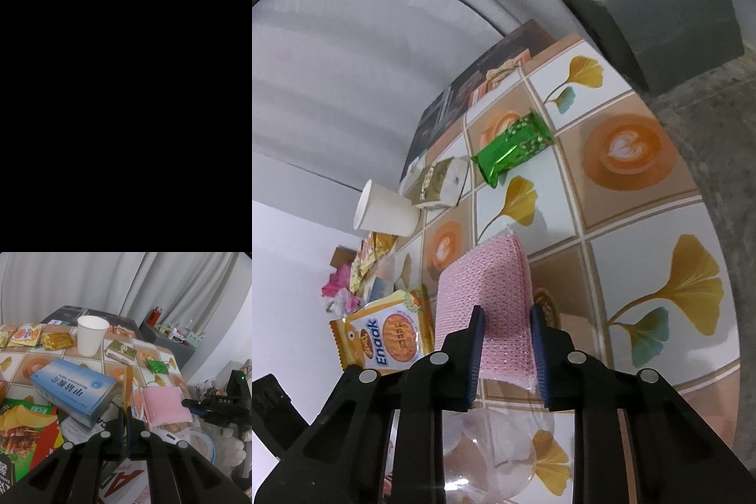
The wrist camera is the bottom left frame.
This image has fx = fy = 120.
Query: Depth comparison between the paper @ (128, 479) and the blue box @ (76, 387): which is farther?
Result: the blue box
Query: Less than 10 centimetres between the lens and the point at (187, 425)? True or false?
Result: false
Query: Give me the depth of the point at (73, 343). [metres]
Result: 0.275 metres
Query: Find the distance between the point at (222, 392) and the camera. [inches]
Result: 42.7 inches
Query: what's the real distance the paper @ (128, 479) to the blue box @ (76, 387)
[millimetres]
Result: 123 millimetres
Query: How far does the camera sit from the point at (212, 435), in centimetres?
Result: 87.8 centimetres
